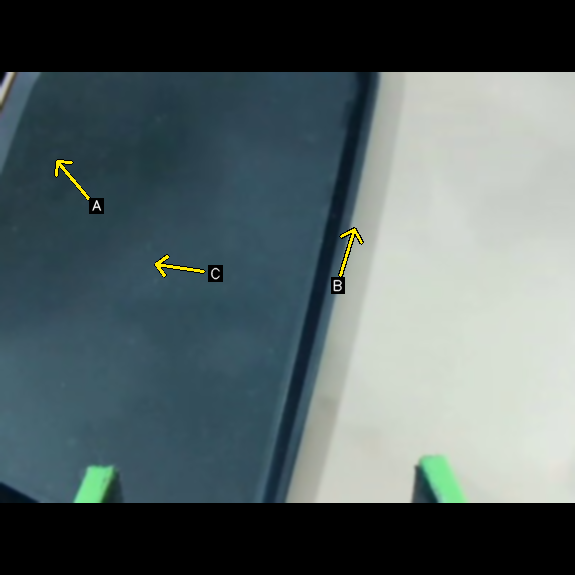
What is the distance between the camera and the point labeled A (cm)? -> 31.9 cm
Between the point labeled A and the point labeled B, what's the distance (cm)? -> 20.3 cm
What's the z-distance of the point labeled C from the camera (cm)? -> 28.5 cm
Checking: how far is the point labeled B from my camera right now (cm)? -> 26.6 cm
